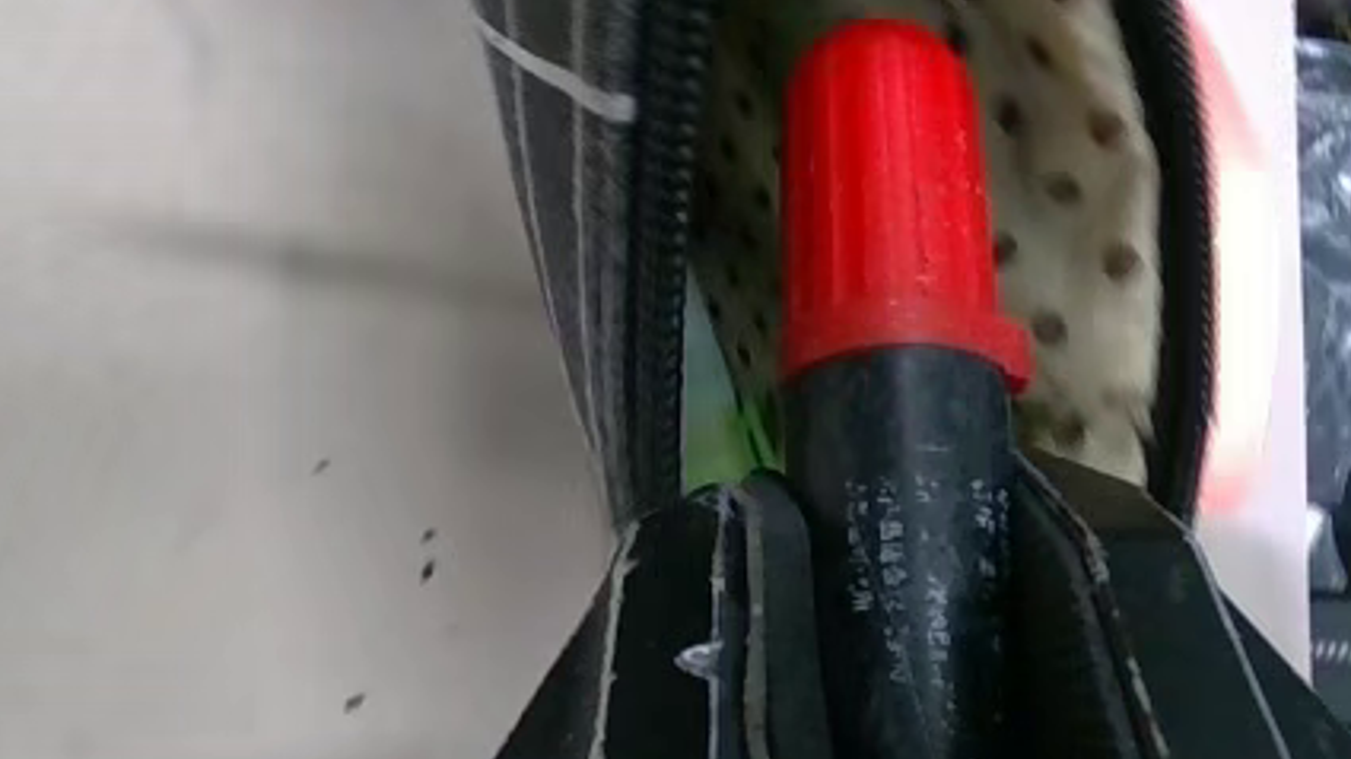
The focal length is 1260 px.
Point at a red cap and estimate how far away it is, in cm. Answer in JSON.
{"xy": [885, 192], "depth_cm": 9.2}
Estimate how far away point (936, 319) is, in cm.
8.9
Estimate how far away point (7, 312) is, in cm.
15.0
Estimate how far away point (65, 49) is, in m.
0.158
